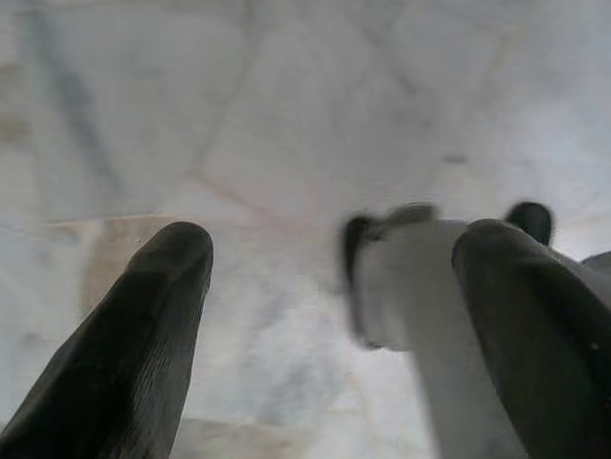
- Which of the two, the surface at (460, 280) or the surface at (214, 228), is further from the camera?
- the surface at (214, 228)
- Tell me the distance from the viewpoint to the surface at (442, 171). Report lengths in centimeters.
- about 59.4 cm
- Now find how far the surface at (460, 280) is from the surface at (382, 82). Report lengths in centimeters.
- about 53.2 cm
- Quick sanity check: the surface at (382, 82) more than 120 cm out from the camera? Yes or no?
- no
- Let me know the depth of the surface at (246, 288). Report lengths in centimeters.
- about 63.2 cm
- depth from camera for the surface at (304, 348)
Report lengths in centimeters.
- about 64.1 cm
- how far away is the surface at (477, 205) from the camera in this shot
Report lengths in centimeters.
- about 60.0 cm
